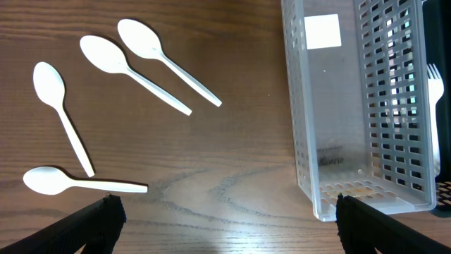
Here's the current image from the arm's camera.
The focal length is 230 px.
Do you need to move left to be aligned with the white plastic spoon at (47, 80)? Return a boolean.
true

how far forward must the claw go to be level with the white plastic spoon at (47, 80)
about 9.1 inches

